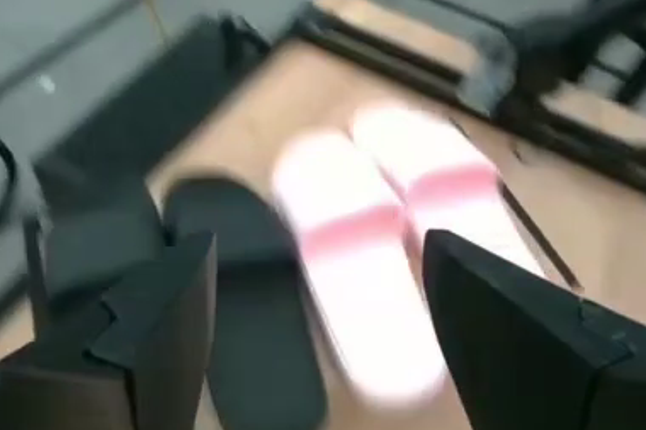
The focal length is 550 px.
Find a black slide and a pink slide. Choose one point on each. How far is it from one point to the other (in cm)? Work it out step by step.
Black slide: at (266, 384), depth ≈ 37.0 cm
Pink slide: at (337, 201), depth ≈ 45.3 cm
Offset in the image plane ≈ 13.1 cm
Depth offset = 45.3 - 37.0 = 8.3 cm
Distance = √(offset in the image plane² + depth offset²) = √(13.1² + 8.3²) = 15.5 cm
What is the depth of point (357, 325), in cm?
40.5
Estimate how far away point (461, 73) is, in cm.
87.6
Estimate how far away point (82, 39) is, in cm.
212.3
